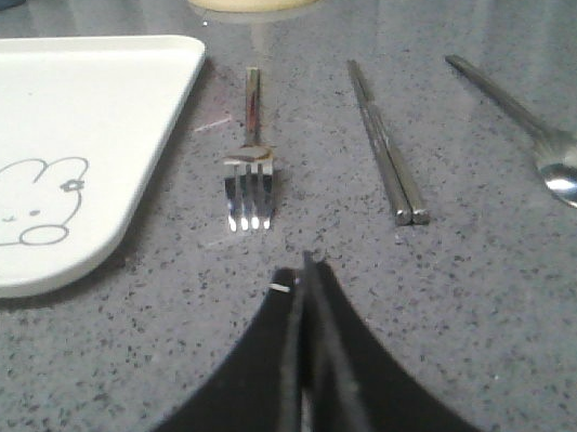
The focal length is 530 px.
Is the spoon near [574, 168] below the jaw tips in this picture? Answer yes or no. No.
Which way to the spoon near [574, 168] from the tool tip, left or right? Hmm, right.
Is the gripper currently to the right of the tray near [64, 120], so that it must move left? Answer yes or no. yes
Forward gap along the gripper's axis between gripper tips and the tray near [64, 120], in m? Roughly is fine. 0.22 meters in the pointing direction.
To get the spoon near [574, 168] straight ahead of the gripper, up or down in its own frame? It's down in the gripper's frame.
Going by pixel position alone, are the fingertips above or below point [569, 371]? In the picture, the fingertips are above point [569, 371].
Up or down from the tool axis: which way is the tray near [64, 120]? Move the gripper down.
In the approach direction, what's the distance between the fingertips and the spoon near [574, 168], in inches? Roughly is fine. 6 inches or so.
